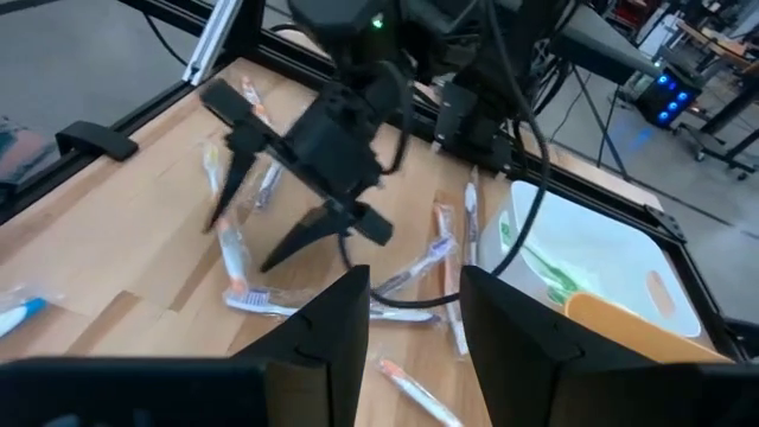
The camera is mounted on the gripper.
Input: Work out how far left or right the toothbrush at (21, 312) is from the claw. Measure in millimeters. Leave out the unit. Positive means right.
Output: -236
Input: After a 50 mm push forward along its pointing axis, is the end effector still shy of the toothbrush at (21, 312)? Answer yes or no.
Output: Yes
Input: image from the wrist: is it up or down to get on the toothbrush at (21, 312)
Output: down
